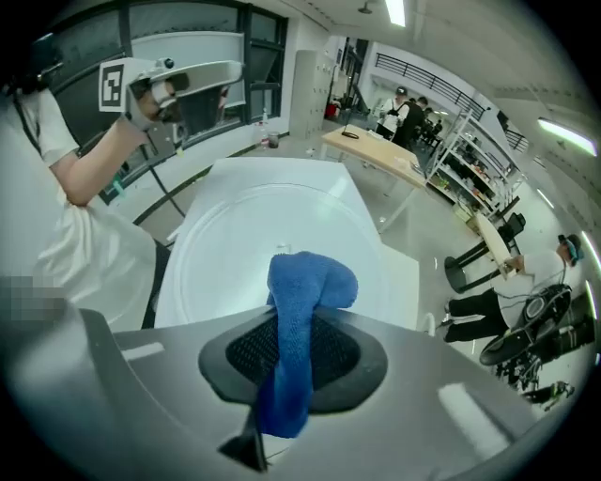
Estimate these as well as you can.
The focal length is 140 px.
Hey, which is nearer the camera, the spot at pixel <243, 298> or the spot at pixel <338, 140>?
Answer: spot at pixel <243, 298>
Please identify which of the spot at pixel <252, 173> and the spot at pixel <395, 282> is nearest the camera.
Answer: spot at pixel <252, 173>
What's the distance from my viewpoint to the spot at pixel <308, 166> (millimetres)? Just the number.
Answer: 288
